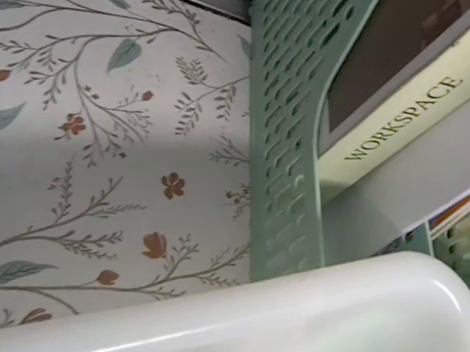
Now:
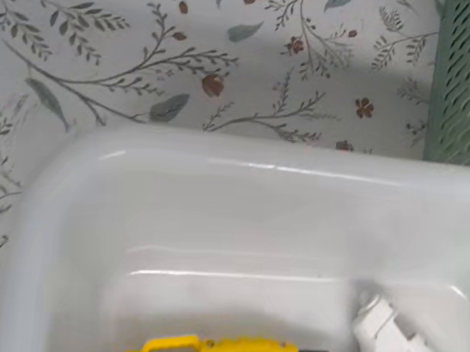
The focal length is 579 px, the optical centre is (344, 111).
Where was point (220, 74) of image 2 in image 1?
out of view
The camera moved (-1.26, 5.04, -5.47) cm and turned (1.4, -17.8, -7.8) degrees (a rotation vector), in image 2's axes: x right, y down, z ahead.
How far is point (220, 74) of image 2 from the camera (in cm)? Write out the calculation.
Same point in image 1: out of view, so can't triangulate
Depth by eye ≈ 41.8 cm
